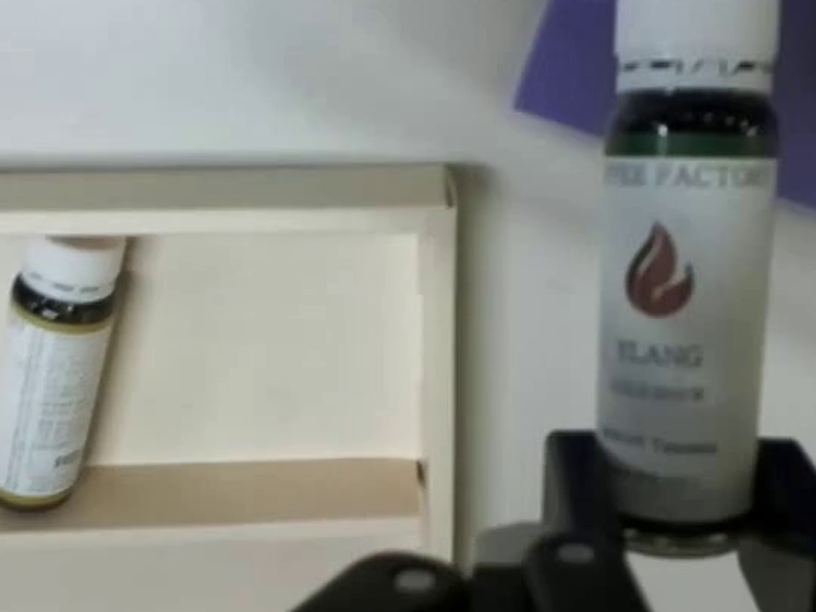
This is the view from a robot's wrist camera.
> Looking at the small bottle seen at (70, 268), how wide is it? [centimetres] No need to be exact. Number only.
2
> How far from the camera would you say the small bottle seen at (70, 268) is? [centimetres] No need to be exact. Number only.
25
